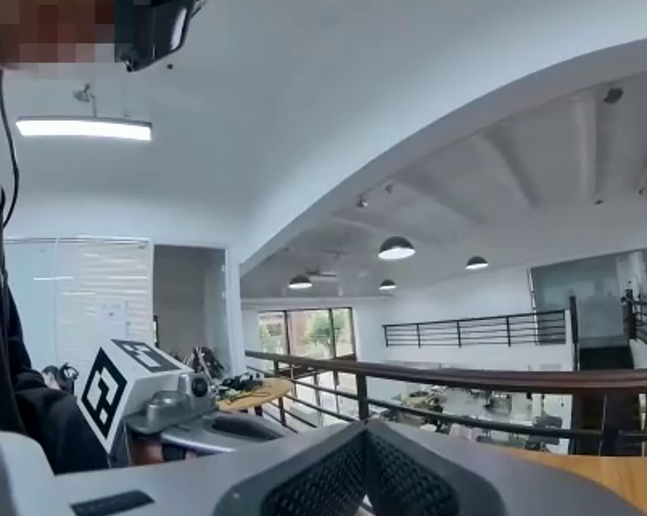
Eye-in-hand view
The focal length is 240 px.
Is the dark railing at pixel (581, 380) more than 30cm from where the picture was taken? Yes.
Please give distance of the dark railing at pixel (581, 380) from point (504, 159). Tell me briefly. I'd say 409cm.
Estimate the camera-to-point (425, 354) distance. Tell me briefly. Roughly 634cm.
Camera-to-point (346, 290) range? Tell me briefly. Around 682cm.
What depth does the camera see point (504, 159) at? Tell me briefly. 329cm from the camera.
